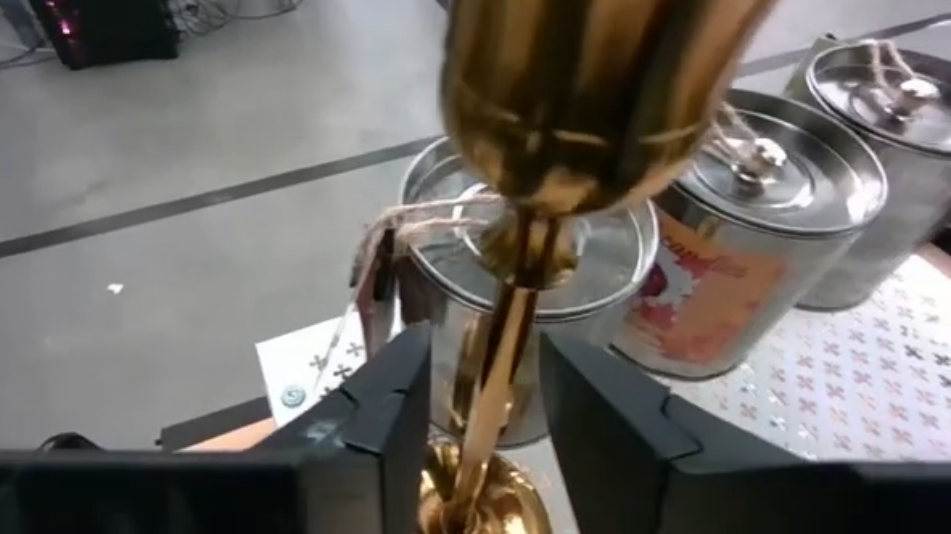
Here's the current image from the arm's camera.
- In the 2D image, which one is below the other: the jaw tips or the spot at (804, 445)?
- The spot at (804, 445)
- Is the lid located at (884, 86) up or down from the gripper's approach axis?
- Up
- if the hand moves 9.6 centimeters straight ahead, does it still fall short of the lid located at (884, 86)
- Yes
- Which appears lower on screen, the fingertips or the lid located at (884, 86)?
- The fingertips
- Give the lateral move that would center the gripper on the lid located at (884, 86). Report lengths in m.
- Right: 0.174 meters
